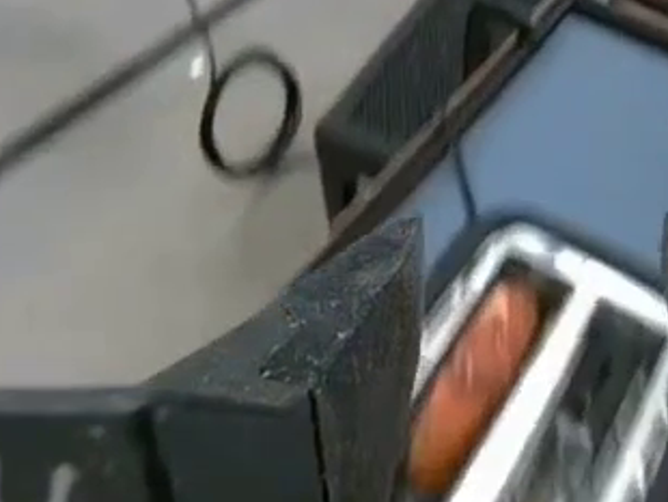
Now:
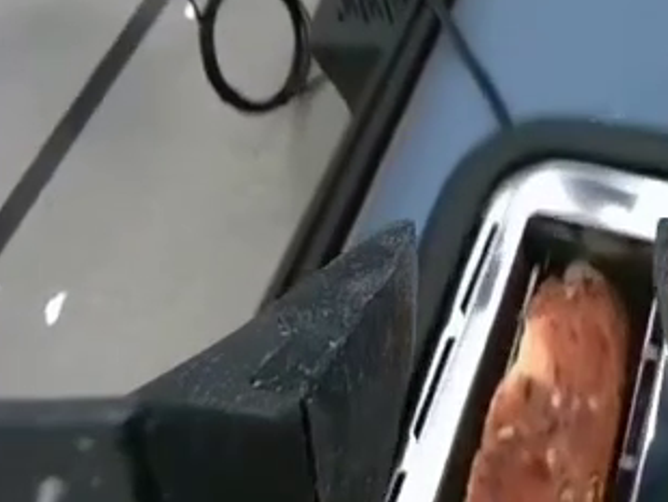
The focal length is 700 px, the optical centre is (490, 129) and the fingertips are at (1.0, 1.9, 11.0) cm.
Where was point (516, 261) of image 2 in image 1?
[495, 274]
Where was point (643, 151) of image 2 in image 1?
[584, 236]
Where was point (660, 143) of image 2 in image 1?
[596, 236]
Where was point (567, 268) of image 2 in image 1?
[519, 286]
